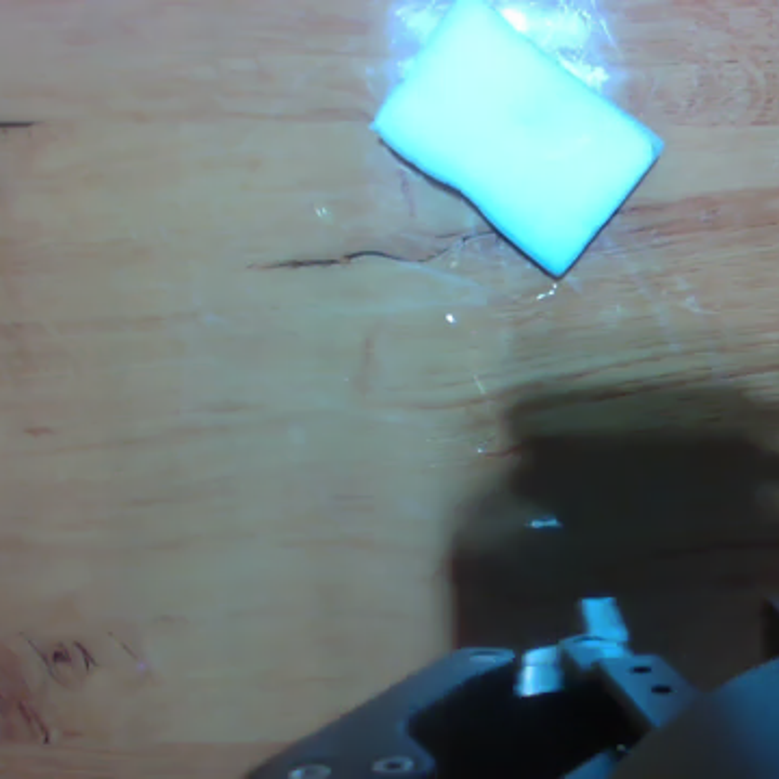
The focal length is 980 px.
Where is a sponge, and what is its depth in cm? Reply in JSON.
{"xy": [492, 117], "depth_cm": 37.6}
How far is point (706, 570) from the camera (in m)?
0.436
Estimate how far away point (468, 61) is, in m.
0.372
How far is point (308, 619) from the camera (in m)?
0.439
